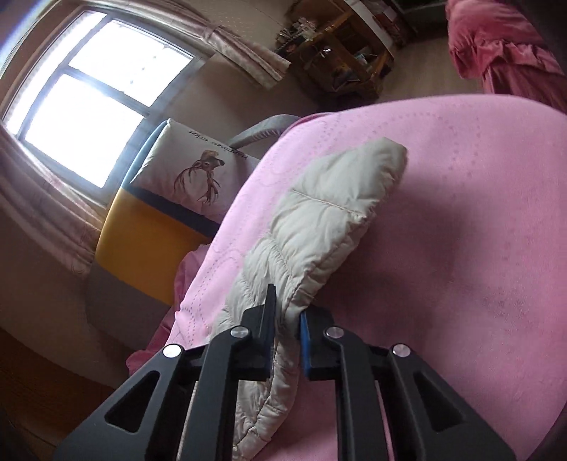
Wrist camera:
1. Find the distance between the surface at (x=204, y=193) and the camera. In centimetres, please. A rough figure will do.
~77 cm
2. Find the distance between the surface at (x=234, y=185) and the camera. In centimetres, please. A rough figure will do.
~80 cm
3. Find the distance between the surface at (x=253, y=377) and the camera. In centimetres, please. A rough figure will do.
~7 cm
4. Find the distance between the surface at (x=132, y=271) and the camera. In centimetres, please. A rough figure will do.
~81 cm
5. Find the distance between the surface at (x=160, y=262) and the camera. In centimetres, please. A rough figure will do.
~84 cm
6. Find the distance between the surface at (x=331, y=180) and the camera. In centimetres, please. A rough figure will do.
~13 cm
